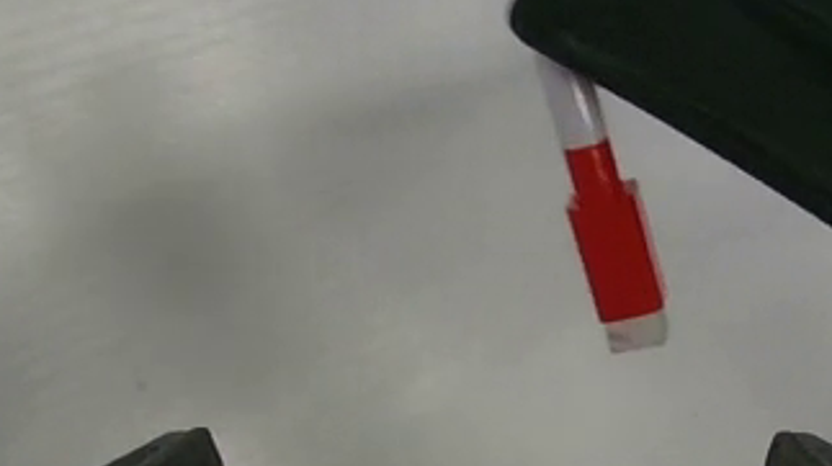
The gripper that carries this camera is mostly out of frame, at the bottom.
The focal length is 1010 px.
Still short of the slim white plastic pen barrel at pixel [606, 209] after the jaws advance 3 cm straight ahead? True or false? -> true
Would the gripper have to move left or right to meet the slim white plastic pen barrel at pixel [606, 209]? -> right
